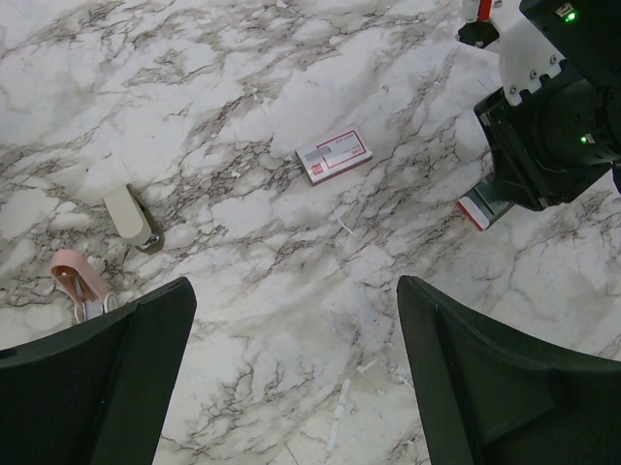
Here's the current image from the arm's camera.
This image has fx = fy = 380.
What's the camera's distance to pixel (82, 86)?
About 38.4 centimetres
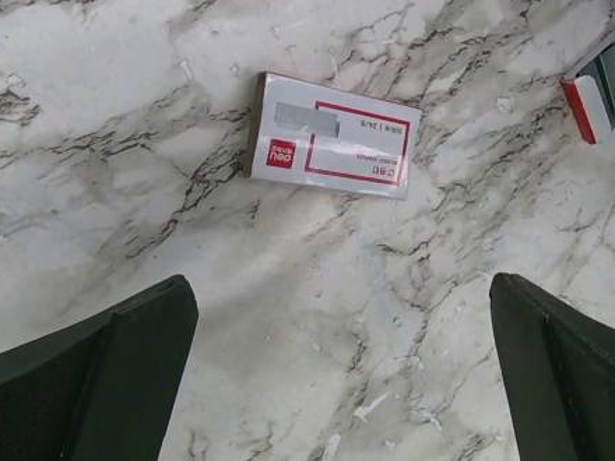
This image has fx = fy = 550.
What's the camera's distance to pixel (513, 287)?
About 12.6 centimetres
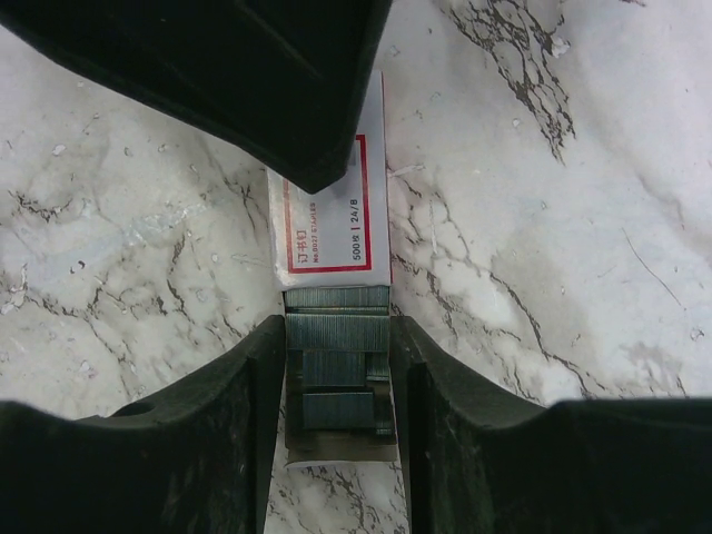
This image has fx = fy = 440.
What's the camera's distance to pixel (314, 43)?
About 8.3 centimetres
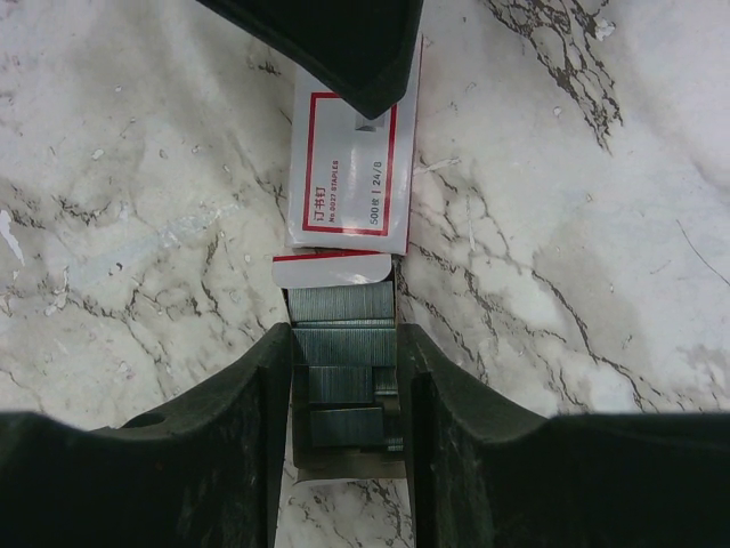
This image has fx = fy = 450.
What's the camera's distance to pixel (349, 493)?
About 15.7 centimetres
